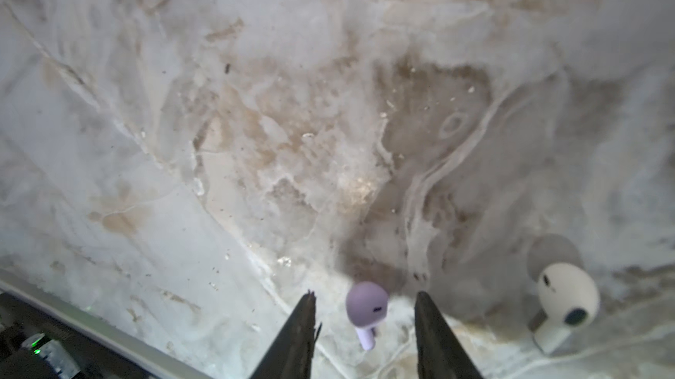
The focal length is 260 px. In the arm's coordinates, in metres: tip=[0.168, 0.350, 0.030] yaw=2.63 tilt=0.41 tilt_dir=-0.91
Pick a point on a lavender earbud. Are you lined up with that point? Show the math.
Lavender earbud: pixel (375, 302)
Going straight down, the gripper lands at: (362, 308)
Error right in the picture ≈ 0.005 m
Error up in the picture ≈ 0.004 m
Picture right, in the arm's axes = (cos(yaw), sin(yaw)) = (cos(2.63), sin(2.63)) = (-0.872, 0.490)
Picture up, in the arm's axes = (-sin(yaw), cos(yaw)) = (-0.490, -0.872)
Move = error right · picture right + error up · picture up = 0.005 · (-0.872, 0.490) + 0.004 · (-0.490, -0.872) = (-0.006, -0.001) m
New position = tip + move = (0.168, 0.350) + (-0.006, -0.001) = (0.162, 0.349) m
Length of the move = √((-0.006)² + (-0.001)²) = 0.006 m
Lined up (within 0.02 m)? 0.006 < 0.02, so yes
